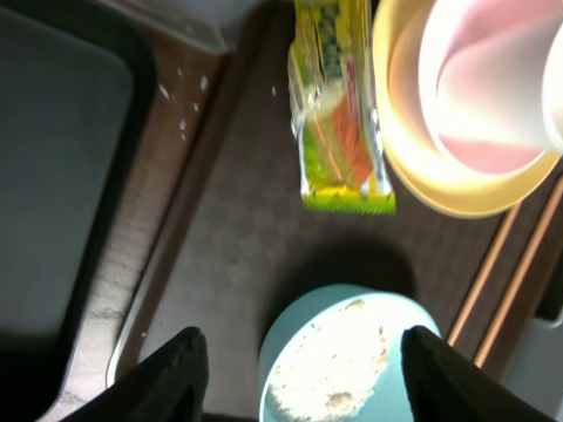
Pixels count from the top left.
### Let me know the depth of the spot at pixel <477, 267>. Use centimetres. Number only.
29.2

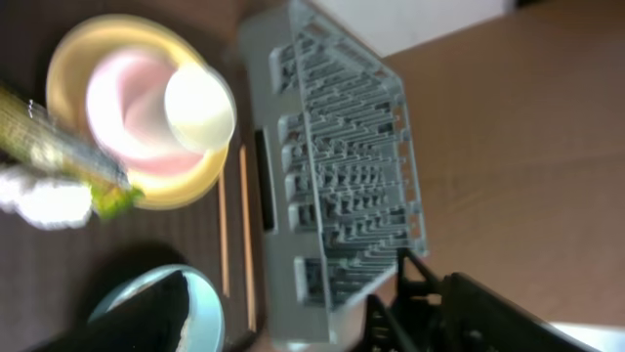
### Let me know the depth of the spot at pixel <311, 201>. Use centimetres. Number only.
41.4

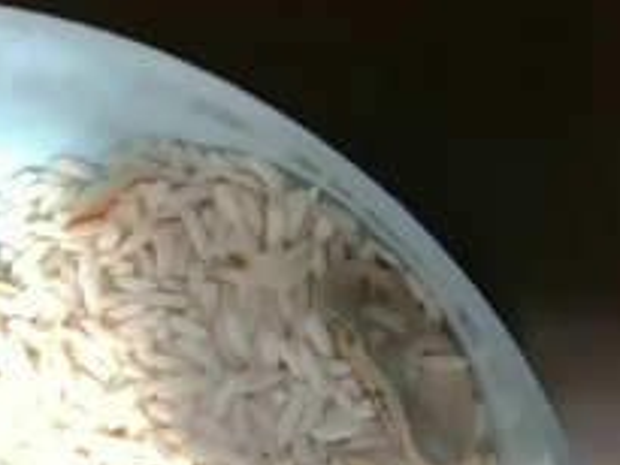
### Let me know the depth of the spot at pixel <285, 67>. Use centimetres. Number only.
12.8

